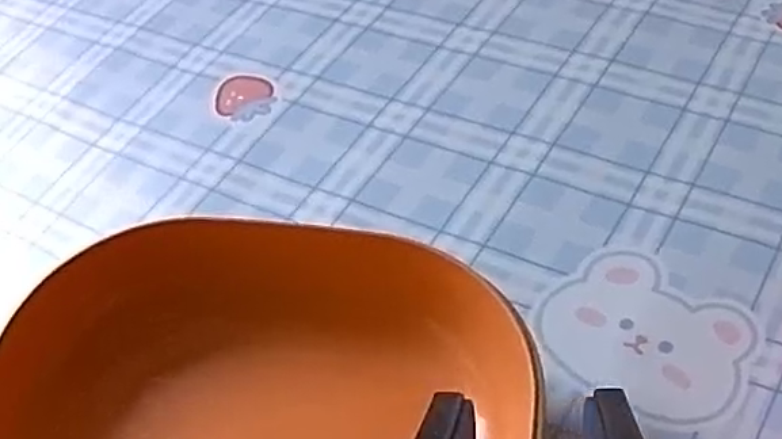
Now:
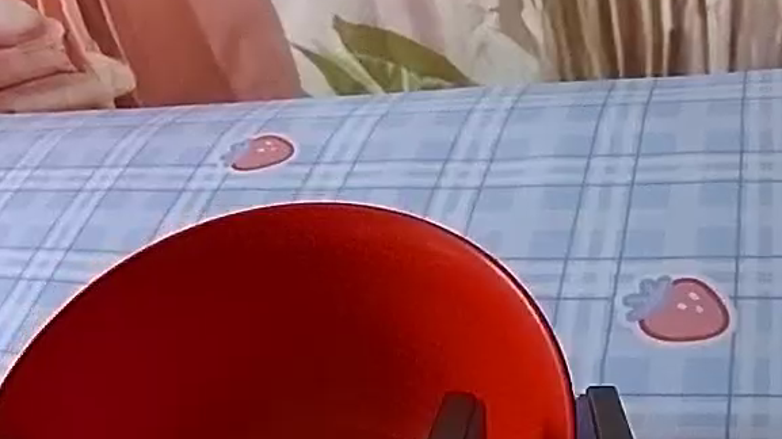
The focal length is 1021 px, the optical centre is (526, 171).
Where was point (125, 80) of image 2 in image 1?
out of view
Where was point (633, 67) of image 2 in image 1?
out of view
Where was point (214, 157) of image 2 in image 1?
[755, 11]
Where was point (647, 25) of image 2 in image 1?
out of view
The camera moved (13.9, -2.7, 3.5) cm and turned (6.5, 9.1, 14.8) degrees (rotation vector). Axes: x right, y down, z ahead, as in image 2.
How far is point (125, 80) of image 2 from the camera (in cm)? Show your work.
In image 1: out of view, so can't triangulate
Depth by eye ≈ 56.4 cm
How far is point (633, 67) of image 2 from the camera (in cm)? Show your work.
In image 1: out of view, so can't triangulate
Depth by eye ≈ 47.5 cm
